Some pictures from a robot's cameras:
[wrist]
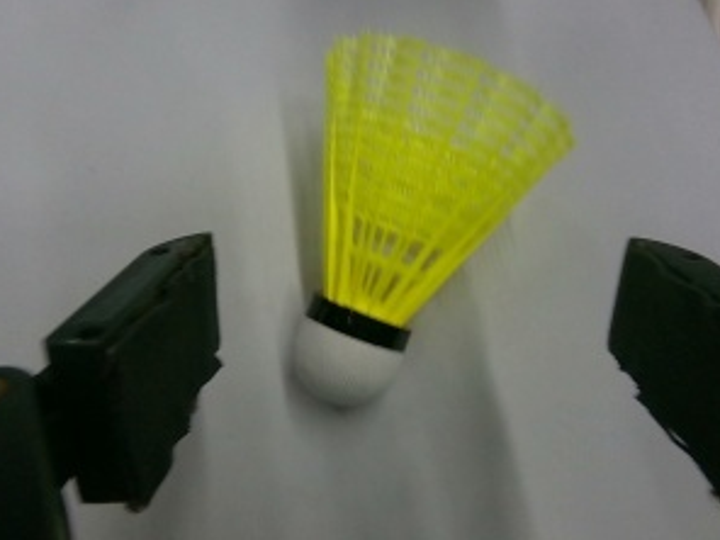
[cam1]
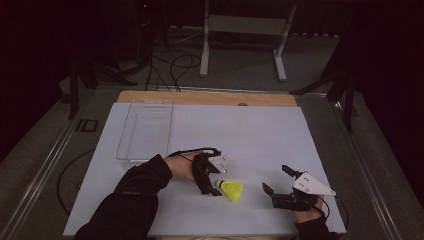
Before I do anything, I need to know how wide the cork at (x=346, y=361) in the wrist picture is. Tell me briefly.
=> About 0.9 inches across.
